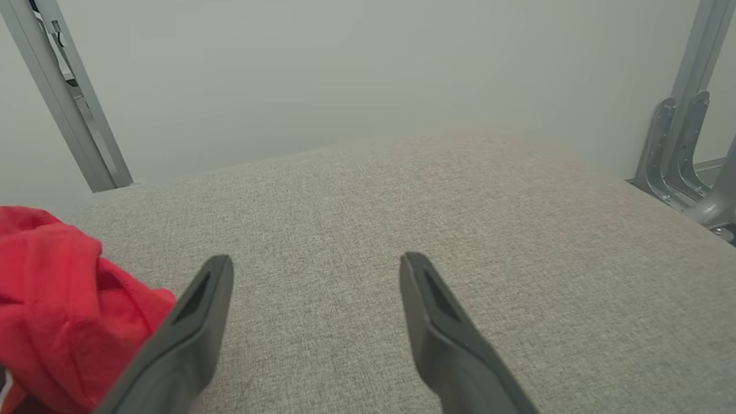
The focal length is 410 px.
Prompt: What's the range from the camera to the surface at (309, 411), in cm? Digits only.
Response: 16.9

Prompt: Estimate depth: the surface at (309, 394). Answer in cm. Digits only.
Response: 17.6

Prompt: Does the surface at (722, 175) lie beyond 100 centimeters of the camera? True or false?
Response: False.

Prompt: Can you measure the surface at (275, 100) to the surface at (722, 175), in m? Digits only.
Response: 0.729

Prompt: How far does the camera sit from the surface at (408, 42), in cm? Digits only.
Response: 66.0

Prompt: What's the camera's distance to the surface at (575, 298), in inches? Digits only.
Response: 8.8

